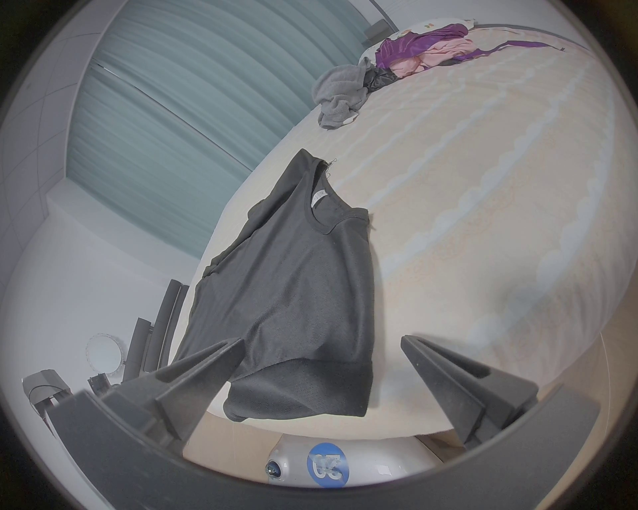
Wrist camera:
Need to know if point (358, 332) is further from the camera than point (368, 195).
No.
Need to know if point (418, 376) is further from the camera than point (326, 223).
No.
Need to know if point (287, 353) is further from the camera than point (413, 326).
Yes.
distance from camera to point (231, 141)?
127.5 cm.
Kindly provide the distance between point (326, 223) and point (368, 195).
6.1 cm.
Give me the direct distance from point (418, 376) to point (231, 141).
182.8 cm.
